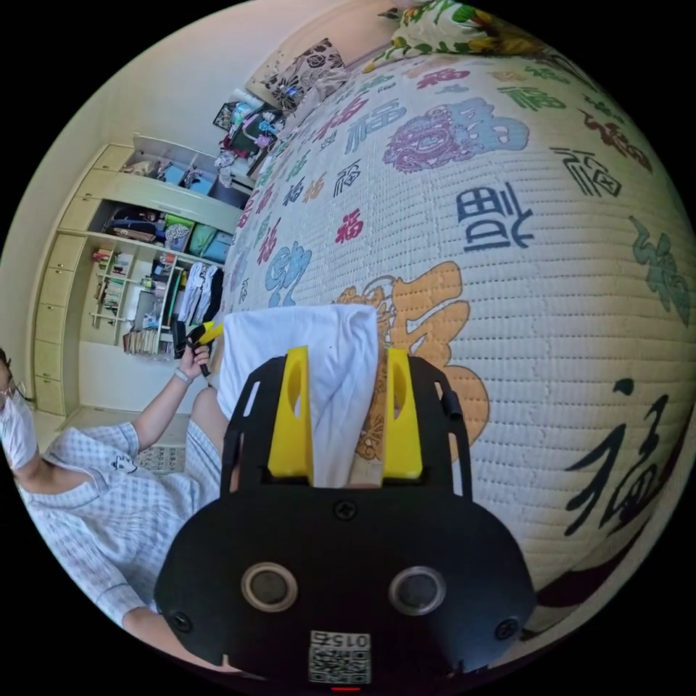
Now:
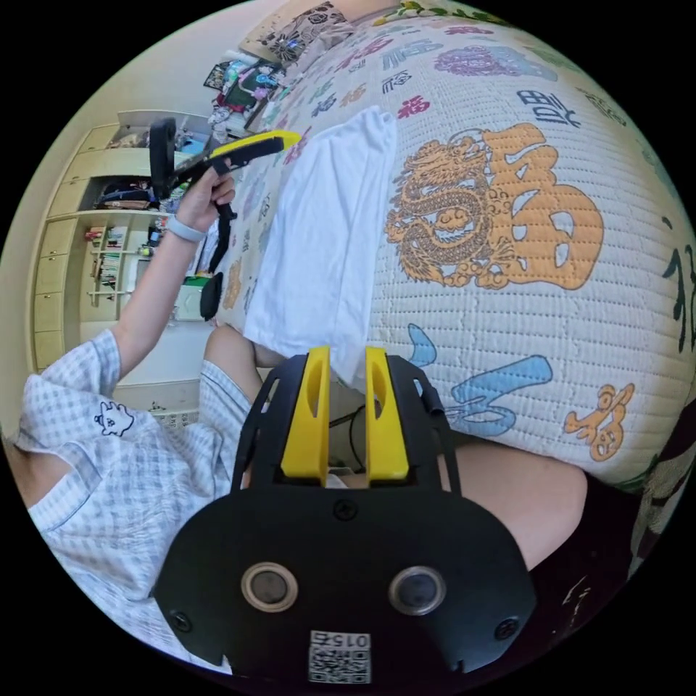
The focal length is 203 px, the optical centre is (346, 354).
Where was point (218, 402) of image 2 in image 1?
[201, 460]
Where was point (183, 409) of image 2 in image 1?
[171, 443]
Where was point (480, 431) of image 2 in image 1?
hidden
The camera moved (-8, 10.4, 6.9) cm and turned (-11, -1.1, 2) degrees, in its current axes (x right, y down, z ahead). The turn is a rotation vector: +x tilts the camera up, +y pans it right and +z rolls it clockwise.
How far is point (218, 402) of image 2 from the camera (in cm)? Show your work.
In image 1: (201, 460)
Lens distortion: too large to triangulate
Estimated depth ≈ 42.2 cm
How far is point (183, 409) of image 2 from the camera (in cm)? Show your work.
In image 1: (171, 443)
Lens distortion: too large to triangulate
Estimated depth ≈ 169.7 cm
